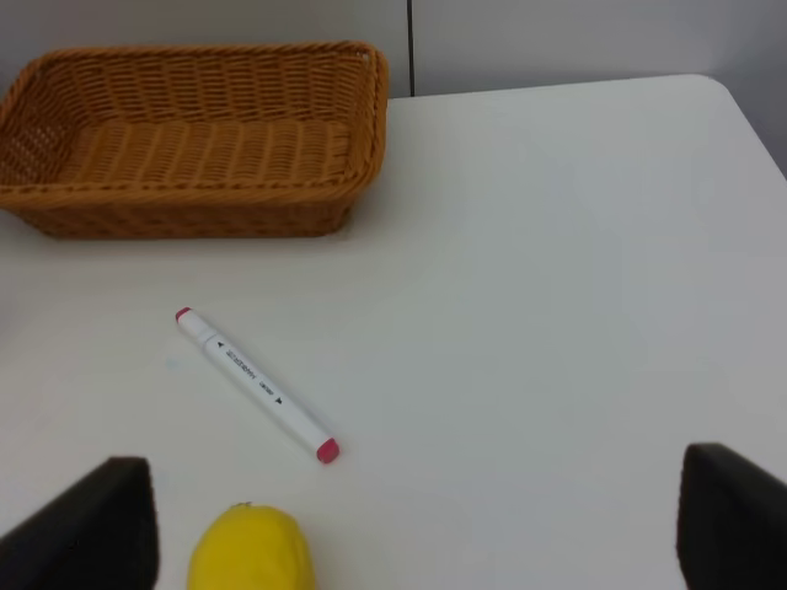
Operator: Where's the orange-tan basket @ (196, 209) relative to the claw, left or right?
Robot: left
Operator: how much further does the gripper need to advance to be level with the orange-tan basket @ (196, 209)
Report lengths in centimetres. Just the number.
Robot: 39
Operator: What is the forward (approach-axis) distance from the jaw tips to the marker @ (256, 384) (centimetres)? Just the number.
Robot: 29
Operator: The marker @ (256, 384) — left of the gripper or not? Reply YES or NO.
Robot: YES
